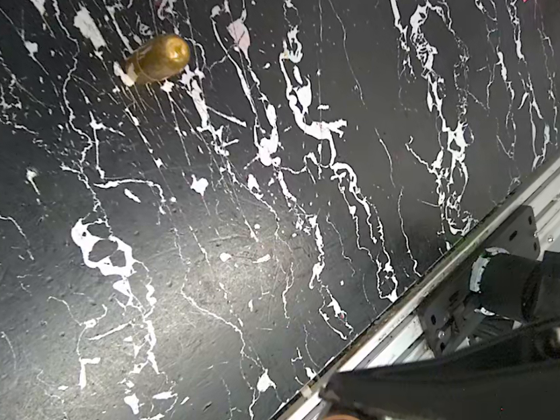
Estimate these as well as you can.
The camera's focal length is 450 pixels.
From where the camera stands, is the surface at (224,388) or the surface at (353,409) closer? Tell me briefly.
Closer: the surface at (353,409)
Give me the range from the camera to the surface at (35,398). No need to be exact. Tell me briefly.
Depth: 11 in.
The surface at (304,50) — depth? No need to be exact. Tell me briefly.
Roughly 13 in.
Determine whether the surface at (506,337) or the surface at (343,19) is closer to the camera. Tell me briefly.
The surface at (506,337), I think.
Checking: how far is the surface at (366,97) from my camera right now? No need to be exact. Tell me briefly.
Roughly 15 in from the viewpoint.
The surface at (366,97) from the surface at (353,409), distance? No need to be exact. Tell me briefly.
About 12 in.
